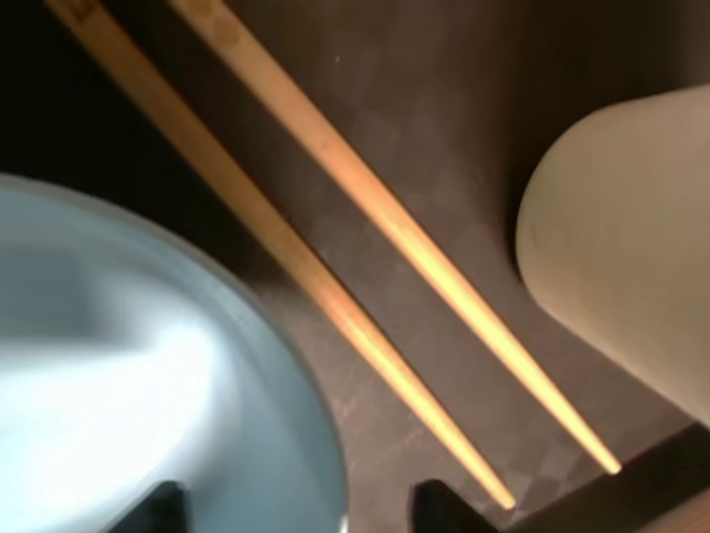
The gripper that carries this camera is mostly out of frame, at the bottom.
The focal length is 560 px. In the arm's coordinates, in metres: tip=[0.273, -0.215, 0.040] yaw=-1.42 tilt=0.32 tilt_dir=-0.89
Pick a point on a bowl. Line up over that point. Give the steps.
Bowl: at (12, 363)
Where the gripper would land: (260, 442)
Gap right in the image ≈ -0.050 m
Gap up in the image ≈ 0.014 m
Image right, in the arm's axes = (cos(yaw), sin(yaw)) = (cos(-1.42), sin(-1.42)) = (0.150, -0.989)
Image up, in the arm's axes = (-sin(yaw), cos(yaw)) = (0.989, 0.150)
Move = gap right × image right + gap up × image up = -0.050 × (0.150, -0.989) + 0.014 × (0.989, 0.150) = (0.006, 0.052) m
Goal = tip + move = (0.273, -0.215) + (0.006, 0.052) = (0.279, -0.163) m
Distance to move = √(0.006² + 0.052²) = 0.052 m
Lined up already (within 0.02 m)? 0.052 ≥ 0.02, so no
